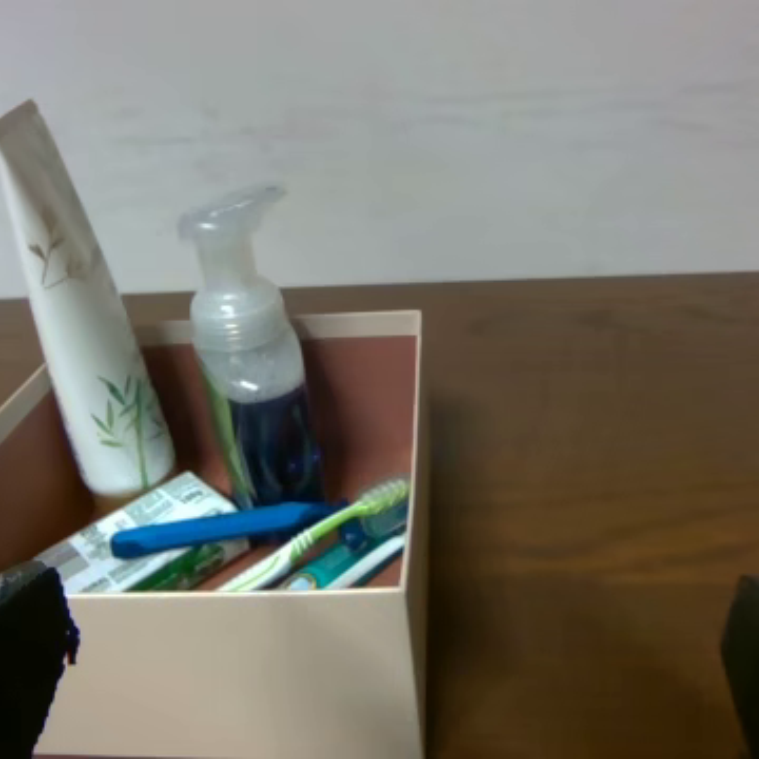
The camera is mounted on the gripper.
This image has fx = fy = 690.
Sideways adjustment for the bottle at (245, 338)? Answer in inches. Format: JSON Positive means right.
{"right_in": -2.4}
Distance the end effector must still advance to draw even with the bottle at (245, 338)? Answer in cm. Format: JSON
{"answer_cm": 19.9}
